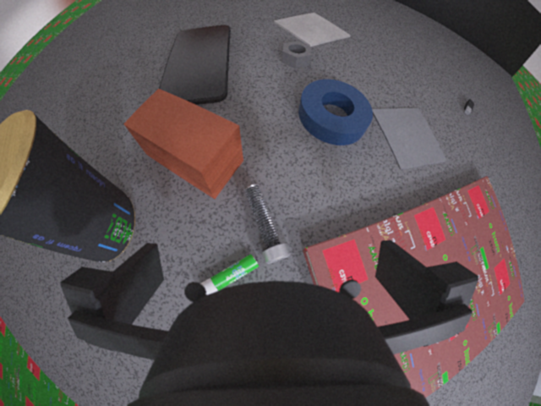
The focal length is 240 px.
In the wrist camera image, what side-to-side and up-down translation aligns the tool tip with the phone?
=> Left: 7.7 cm, up: 15.5 cm
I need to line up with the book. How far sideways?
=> Right: 13.8 cm
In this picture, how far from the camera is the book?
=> 16.2 cm
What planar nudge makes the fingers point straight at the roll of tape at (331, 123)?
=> Right: 5.5 cm, up: 7.8 cm
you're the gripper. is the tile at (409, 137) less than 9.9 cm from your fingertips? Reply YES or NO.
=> NO
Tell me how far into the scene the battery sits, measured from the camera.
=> 15.4 cm
